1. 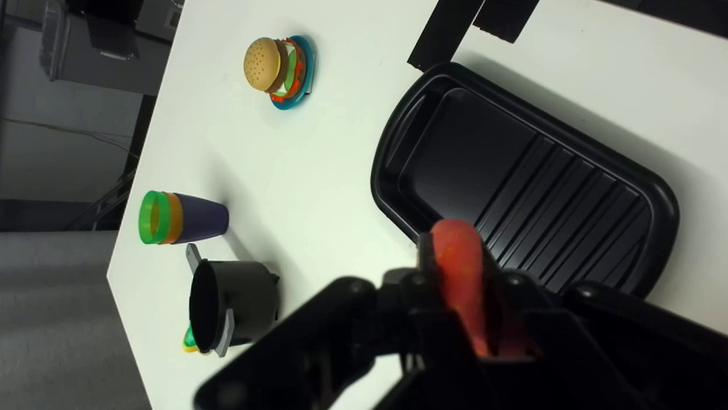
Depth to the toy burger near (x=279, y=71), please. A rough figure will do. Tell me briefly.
That's 55 cm.
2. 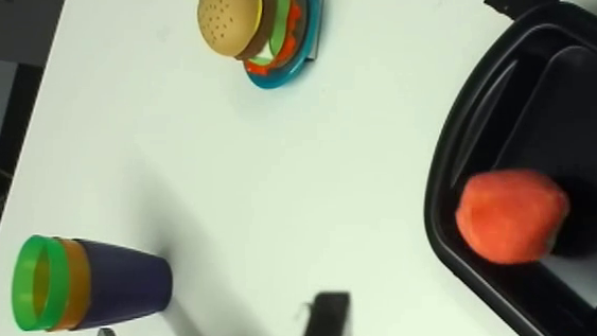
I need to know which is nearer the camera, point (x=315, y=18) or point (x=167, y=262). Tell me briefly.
Should be point (x=315, y=18).
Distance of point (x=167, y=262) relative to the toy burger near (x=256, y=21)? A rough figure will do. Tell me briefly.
approx 28 cm
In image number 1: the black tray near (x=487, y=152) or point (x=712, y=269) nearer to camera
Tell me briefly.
Looks like point (x=712, y=269).
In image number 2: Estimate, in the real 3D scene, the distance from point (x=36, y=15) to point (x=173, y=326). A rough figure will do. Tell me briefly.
196 cm or so.
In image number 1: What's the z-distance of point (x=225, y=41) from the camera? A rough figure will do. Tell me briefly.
74 cm from the camera.
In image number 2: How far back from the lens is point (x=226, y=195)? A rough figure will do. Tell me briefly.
68 cm, roughly.
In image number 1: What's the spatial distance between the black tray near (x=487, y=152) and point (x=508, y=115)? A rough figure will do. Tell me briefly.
It's about 4 cm.
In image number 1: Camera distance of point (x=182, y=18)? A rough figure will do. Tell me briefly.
Close to 86 cm.
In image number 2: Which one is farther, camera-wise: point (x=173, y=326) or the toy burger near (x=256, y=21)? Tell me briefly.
point (x=173, y=326)
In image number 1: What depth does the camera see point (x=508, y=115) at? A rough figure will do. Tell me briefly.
Maybe 35 cm.
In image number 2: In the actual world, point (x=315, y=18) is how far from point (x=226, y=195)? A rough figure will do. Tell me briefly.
About 18 cm, straight-line.
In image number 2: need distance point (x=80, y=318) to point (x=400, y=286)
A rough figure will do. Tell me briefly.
Approximately 31 cm.
